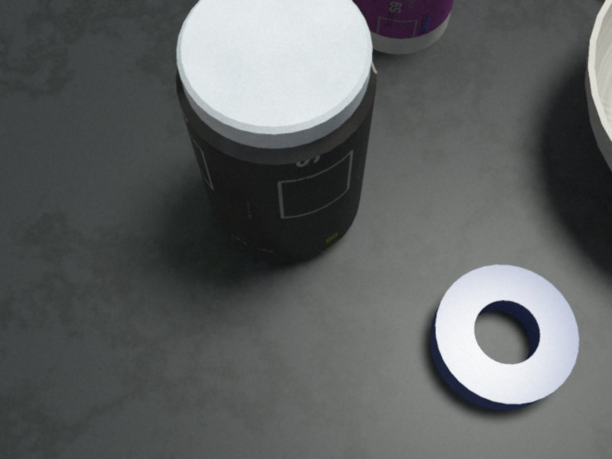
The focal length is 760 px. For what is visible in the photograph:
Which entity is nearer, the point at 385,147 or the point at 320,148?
the point at 320,148

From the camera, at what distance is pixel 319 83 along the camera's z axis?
28.1 cm

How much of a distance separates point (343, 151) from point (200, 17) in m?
0.076

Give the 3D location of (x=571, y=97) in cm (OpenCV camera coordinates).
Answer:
(15.3, -7.6, 43.7)

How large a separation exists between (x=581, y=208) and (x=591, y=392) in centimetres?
9.9

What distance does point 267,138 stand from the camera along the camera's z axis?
10.95 inches

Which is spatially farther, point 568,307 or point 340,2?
point 568,307

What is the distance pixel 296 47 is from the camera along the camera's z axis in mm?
287

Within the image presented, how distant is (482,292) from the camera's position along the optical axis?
373 millimetres

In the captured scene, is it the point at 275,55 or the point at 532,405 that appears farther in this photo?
the point at 532,405

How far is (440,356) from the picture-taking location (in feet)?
1.199

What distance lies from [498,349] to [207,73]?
0.204 metres

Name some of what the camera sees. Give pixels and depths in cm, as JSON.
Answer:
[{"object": "jar", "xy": [278, 118], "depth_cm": 27.5}]

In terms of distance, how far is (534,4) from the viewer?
18.16 inches

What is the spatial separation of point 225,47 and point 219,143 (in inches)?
1.43

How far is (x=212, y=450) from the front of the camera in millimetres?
364

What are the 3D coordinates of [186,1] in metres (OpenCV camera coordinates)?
(-0.073, -0.139, 0.464)

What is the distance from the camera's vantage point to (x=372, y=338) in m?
0.384
